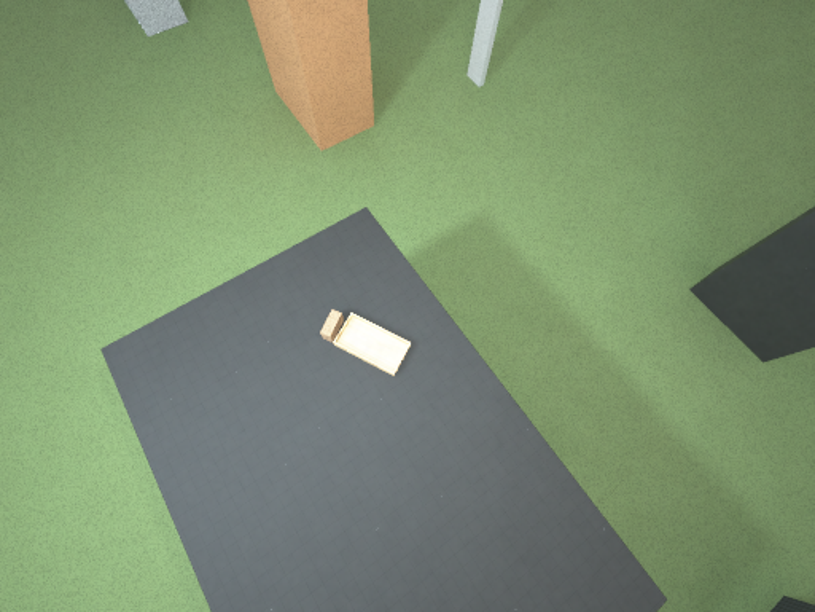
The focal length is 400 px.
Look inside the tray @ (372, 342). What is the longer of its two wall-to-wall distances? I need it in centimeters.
15.7
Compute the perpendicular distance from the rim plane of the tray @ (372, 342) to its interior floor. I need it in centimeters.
1.8
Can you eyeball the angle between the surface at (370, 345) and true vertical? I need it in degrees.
90
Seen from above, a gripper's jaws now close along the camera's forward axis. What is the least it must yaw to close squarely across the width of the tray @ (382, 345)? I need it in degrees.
27
